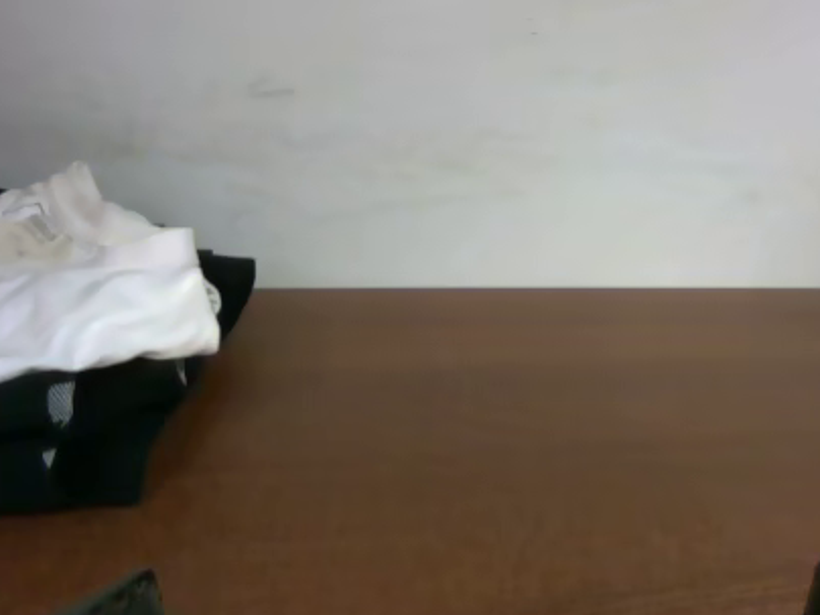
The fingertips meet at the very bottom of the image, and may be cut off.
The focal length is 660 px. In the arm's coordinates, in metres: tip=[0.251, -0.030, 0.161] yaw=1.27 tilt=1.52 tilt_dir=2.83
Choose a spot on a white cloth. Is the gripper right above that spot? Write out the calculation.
White cloth: at (17, 285)
Going straight down, the gripper lands: below the image
Error right in the image ≈ -0.256 m
Error up in the image ≈ 0.272 m
Image right, in the arm's axes = (cos(yaw), sin(yaw)) = (cos(1.27), sin(1.27)) = (0.296, 0.955)
Image up, in the arm's axes = (-sin(yaw), cos(yaw)) = (-0.955, 0.296)
Move = error right × image right + error up × image up = -0.256 × (0.296, 0.955) + 0.272 × (-0.955, 0.296) = (-0.336, -0.164) m
Target = tip + move = (0.251, -0.030) + (-0.336, -0.164) = (-0.085, -0.194) m
Distance to move = √((-0.336)² + (-0.164)²) = 0.374 m
Lined up (within 0.02 m)? 0.374 ≥ 0.02, so no
